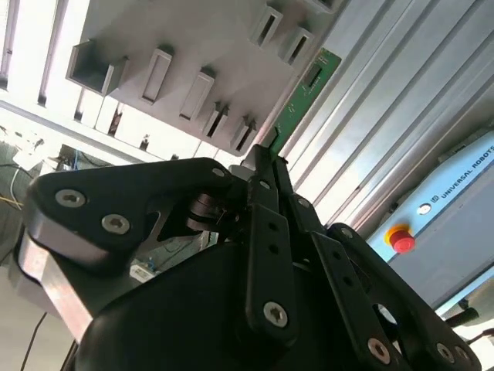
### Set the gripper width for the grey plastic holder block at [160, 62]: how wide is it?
1.8 cm

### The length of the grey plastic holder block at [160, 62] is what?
5.6 cm

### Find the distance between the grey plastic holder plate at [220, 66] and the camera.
32.2 cm

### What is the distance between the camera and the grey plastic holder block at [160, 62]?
30.9 cm

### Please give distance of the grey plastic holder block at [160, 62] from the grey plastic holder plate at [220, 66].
6.2 cm

